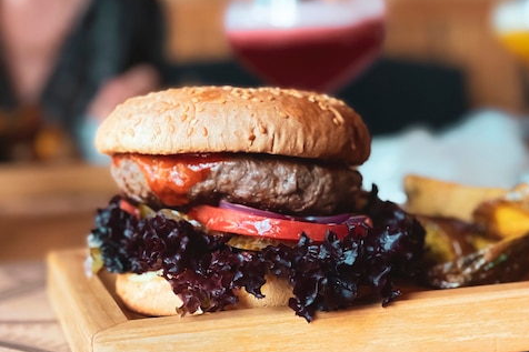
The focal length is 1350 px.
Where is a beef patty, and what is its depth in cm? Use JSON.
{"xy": [258, 183], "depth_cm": 56.1}
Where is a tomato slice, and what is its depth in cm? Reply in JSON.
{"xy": [271, 224], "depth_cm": 56.2}
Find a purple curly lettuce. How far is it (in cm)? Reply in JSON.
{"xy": [248, 270], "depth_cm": 54.0}
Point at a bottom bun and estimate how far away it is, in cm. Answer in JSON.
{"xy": [169, 302], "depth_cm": 55.4}
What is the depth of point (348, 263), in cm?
54.4
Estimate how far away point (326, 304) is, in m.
0.538
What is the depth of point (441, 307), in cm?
55.5
